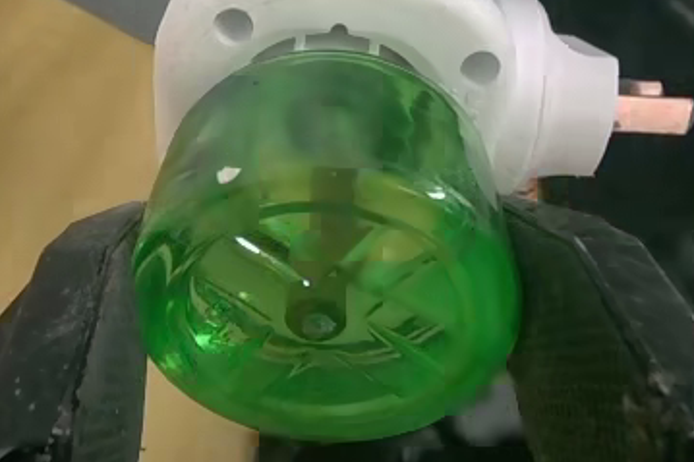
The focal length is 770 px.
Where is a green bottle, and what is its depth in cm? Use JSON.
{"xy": [325, 275], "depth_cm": 8.3}
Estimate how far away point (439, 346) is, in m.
0.084
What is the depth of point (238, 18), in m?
0.104
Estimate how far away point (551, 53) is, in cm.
11.5
